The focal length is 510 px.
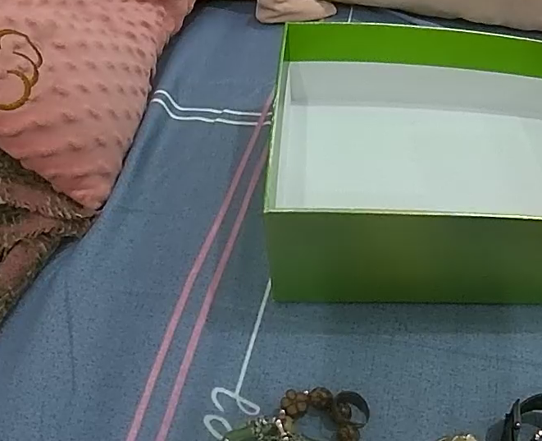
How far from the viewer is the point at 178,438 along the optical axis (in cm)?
22.6

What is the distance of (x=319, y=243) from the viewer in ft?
0.784

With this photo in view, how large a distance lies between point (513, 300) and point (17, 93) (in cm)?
32.5

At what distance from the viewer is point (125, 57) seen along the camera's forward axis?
386mm

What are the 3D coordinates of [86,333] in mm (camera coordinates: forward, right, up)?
(272, -107, -62)

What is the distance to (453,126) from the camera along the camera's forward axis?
38.2cm

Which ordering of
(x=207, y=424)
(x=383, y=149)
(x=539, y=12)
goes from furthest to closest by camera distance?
1. (x=539, y=12)
2. (x=383, y=149)
3. (x=207, y=424)

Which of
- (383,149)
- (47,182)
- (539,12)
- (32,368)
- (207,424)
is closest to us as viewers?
(207,424)

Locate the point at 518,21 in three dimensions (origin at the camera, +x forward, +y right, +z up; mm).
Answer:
(493, 271, 236)

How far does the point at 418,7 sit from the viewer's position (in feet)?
1.680

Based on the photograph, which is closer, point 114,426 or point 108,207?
point 114,426

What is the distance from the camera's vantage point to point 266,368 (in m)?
0.251

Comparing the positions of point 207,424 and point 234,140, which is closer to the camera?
point 207,424

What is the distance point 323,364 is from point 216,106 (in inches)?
9.90

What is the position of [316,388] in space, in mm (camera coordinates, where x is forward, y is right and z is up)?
(231, 22, -80)

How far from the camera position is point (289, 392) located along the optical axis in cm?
23.1

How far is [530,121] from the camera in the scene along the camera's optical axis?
0.386 m

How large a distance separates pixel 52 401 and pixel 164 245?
0.119m

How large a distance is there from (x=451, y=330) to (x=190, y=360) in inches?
5.59

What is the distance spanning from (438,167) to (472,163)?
2.9 cm

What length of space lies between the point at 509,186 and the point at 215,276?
0.214 meters

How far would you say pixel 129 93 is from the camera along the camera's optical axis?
373 millimetres

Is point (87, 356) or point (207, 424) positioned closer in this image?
point (207, 424)
